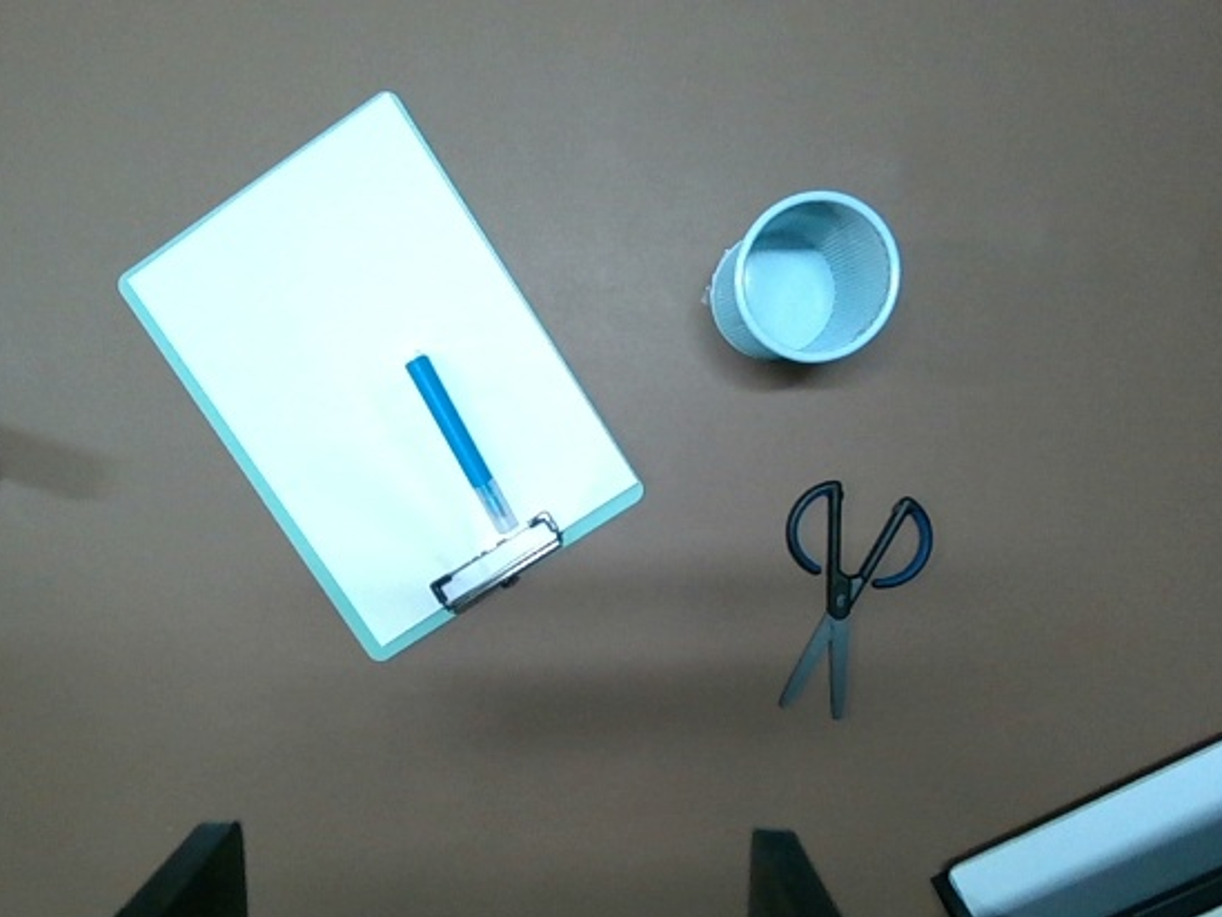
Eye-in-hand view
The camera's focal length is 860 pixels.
Could you tell me the width of the clipboard @ (x=346, y=265)?
A: 45.0 cm B: 22.0 cm
B
Estimate depth: the blue marker.
A: 28.2 cm B: 55.4 cm C: 39.5 cm D: 20.1 cm
B
